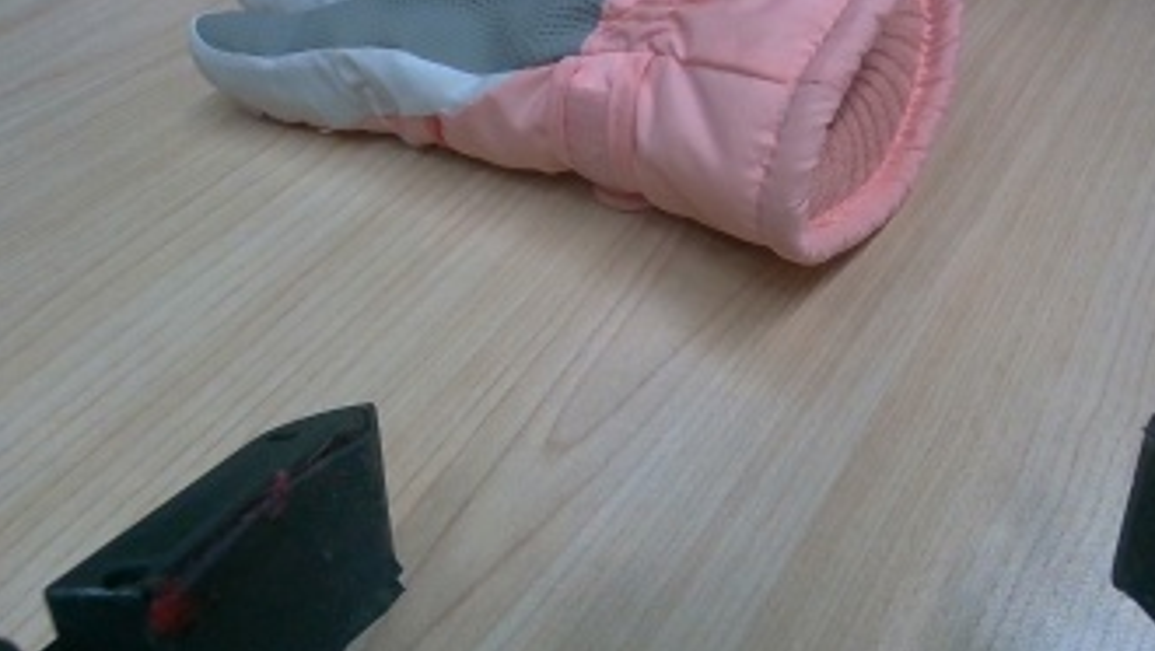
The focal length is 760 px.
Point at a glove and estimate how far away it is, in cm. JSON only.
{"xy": [740, 106], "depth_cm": 13.8}
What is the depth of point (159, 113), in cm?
21.6
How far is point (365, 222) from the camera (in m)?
0.18
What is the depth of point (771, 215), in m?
0.14
